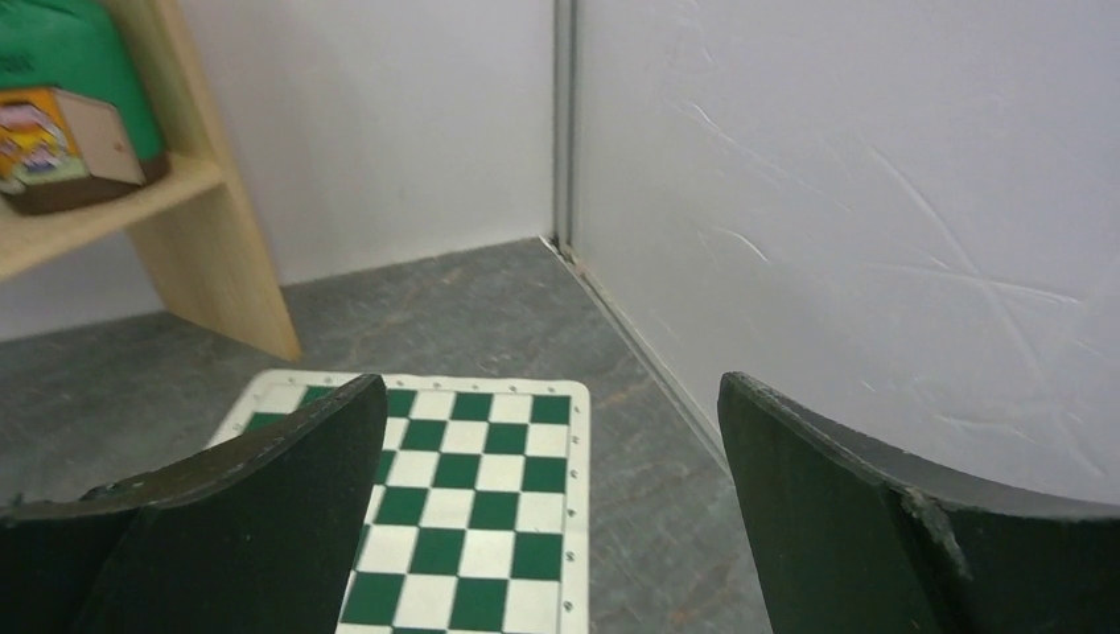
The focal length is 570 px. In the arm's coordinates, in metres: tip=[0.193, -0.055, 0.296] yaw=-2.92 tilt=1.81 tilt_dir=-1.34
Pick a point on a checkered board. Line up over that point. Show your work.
Checkered board: pixel (472, 547)
Where the gripper would land: below the picture
Gap right in the picture ≈ -0.064 m
Gap up in the picture ≈ 0.127 m
Picture right, in the arm's axes = (cos(yaw), sin(yaw)) = (cos(-2.92), sin(-2.92)) = (-0.976, -0.220)
Picture up, in the arm's axes = (-sin(yaw), cos(yaw)) = (0.220, -0.976)
Move = gap right × picture right + gap up × picture up = -0.064 × (-0.976, -0.220) + 0.127 × (0.220, -0.976) = (0.090, -0.110) m
Goal = tip + move = (0.193, -0.055) + (0.090, -0.110) = (0.283, -0.165) m
Length of the move = √(0.090² + (-0.110)²) = 0.142 m
Lined up before moving (within 0.02 m)? 0.142 ≥ 0.02, so no
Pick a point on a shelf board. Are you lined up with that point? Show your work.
Shelf board: pixel (36, 237)
Where the gripper would land: below the picture
Gap right in the picture ≈ -0.340 m
Gap up in the picture ≈ 0.215 m
Picture right, in the arm's axes = (cos(yaw), sin(yaw)) = (cos(-2.92), sin(-2.92)) = (-0.976, -0.220)
Picture up, in the arm's axes = (-sin(yaw), cos(yaw)) = (0.220, -0.976)
Move = gap right × picture right + gap up × picture up = -0.340 × (-0.976, -0.220) + 0.215 × (0.220, -0.976) = (0.379, -0.135) m
Goal = tip + move = (0.193, -0.055) + (0.379, -0.135) = (0.572, -0.190) m
Length of the move = √(0.379² + (-0.135)²) = 0.402 m
Lined up (within 0.02 m)? 0.402 ≥ 0.02, so no
